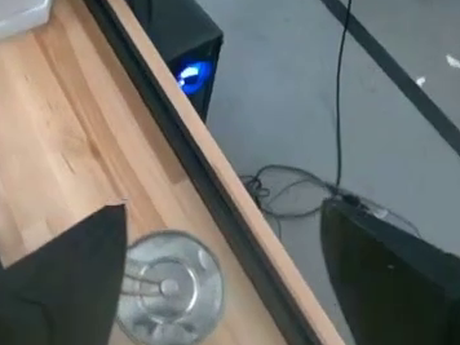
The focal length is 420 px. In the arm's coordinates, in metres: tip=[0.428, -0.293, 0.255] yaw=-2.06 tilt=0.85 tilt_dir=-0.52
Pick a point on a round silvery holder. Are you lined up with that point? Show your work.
Round silvery holder: at (169, 312)
Spot straight below the gripper: (191, 308)
Gap right in the picture: about -0.014 m
Gap up in the picture: about -0.002 m
Picture right, in the arm's axes = (cos(yaw), sin(yaw)) = (cos(-2.06), sin(-2.06)) = (-0.470, -0.883)
Picture up, in the arm's axes = (-sin(yaw), cos(yaw)) = (0.883, -0.470)
Move = gap right * picture right + gap up * picture up = -0.014 * (-0.470, -0.883) + (-0.002) * (0.883, -0.470) = (0.005, 0.013) m
Target = tip + move = (0.428, -0.293) + (0.005, 0.013) = (0.433, -0.280) m
Length of the move = sqrt(0.005^2 + 0.013^2) = 0.014 m
Lined up (within 0.02 m)? 0.014 < 0.02, so yes
